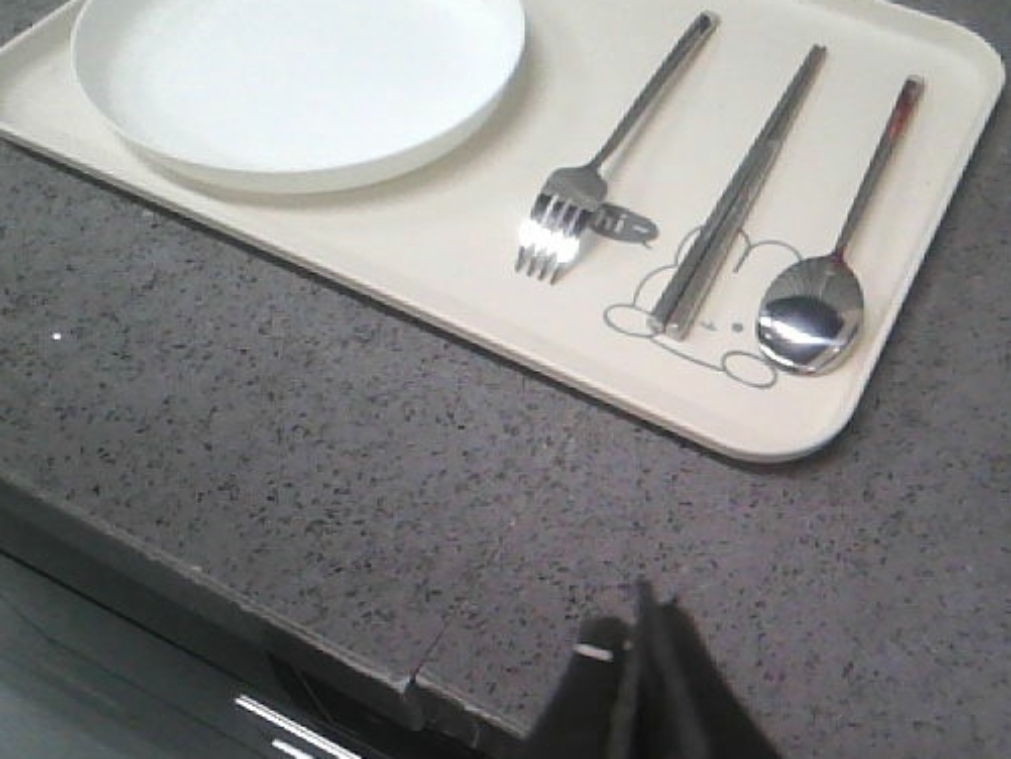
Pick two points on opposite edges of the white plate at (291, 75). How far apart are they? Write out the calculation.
Real size ≈ 17.7 cm
Edge pixels: (75, 74), (511, 74)
Size in pixels = 511 - 75 = 436 px
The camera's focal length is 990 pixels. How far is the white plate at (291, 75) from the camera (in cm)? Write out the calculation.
Distance from the camera = focal length * real size / size in pixels = 990 * 17.7 / 436 = 40.2 cm
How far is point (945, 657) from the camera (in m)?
0.298
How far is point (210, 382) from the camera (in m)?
0.342
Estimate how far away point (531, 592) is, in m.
0.303
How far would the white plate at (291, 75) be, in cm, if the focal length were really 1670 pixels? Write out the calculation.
Distance from the camera = focal length * real size / size in pixels = 1670 * 17.7 / 436 = 67.8 cm
